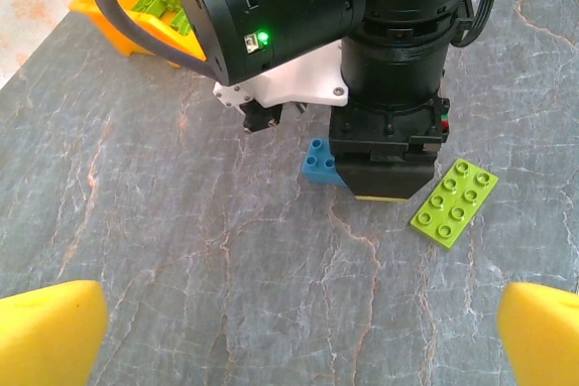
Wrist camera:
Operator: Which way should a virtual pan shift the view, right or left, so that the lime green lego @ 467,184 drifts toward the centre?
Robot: right
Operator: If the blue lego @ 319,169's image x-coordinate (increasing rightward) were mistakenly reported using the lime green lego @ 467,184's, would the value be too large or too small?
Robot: too large
